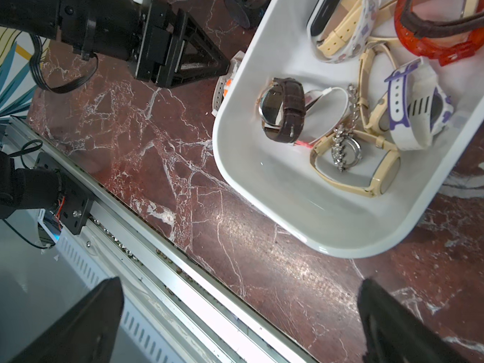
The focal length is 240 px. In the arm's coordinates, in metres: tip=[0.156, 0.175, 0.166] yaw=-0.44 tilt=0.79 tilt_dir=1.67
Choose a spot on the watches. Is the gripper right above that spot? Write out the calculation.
Watches: pixel (330, 14)
Where the gripper would land: (313, 240)
Gap right in the image ≈ 0.032 m
Gap up in the image ≈ 0.194 m
Image right, in the arm's axes = (cos(yaw), sin(yaw)) = (cos(-0.44), sin(-0.44)) = (0.905, -0.426)
Image up, in the arm's axes = (-sin(yaw), cos(yaw)) = (0.426, 0.905)
Move = gap right · image right + gap up · image up = 0.032 · (0.905, -0.426) + 0.194 · (0.426, 0.905) = (0.112, 0.162) m
Target = tip + move = (0.156, 0.175) + (0.112, 0.162) = (0.268, 0.337) m
Length of the move = √(0.112² + 0.162²) = 0.197 m
Lined up (within 0.02 m)? 0.197 ≥ 0.02, so no
